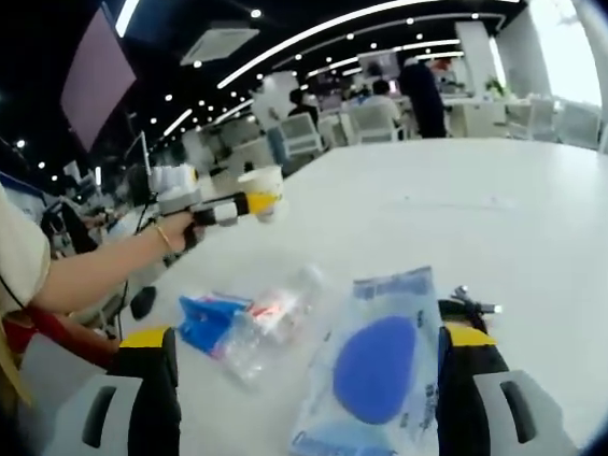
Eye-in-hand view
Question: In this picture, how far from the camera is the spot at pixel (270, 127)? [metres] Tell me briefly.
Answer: The spot at pixel (270, 127) lies at roughly 3.341 metres from the camera.

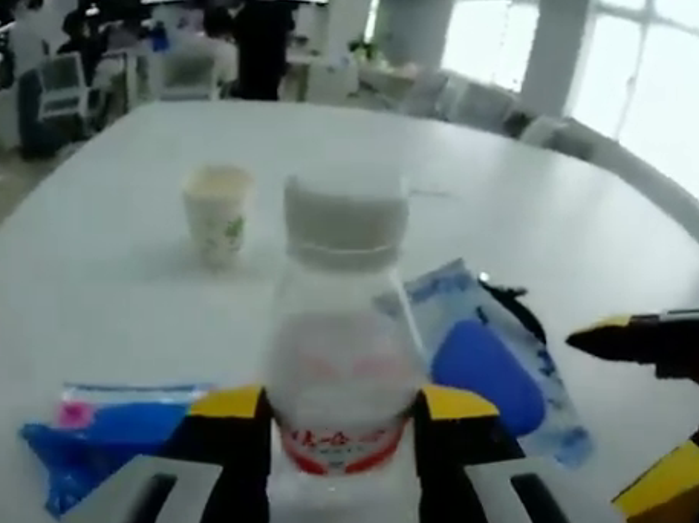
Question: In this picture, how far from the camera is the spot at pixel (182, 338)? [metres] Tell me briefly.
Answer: The spot at pixel (182, 338) lies at roughly 0.227 metres from the camera.

